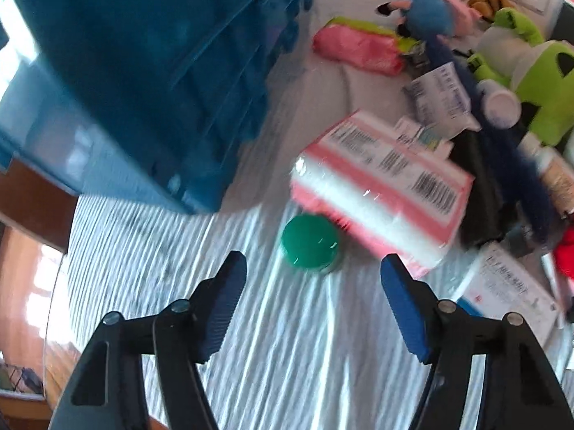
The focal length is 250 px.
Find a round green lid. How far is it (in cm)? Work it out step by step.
Pixel: (310, 248)
Edge pixels: (280, 239), (339, 246)
Apparent size = sqrt((339 - 280)^2 + (246 - 239)^2) = 59 px
Actual size ≈ 4.0 cm
Depth = focal length * actual size / apparent size = 250 * 4.0 / 59 = 16.9 cm
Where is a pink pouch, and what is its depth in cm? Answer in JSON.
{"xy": [358, 47], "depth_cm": 30.0}
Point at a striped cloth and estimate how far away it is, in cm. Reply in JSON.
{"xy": [271, 344], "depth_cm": 17.0}
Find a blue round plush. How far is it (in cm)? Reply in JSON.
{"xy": [429, 14], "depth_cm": 29.8}
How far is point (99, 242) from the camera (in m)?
0.225
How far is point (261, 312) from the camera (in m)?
0.184
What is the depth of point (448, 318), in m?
0.068
